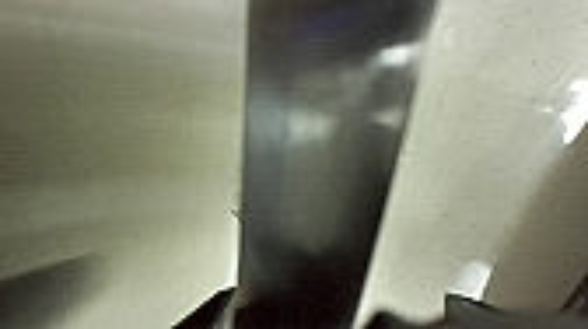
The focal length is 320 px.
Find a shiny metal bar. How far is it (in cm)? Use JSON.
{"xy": [334, 47], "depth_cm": 7.2}
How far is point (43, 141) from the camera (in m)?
0.202
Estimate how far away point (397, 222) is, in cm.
69.9
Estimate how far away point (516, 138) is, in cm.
65.6
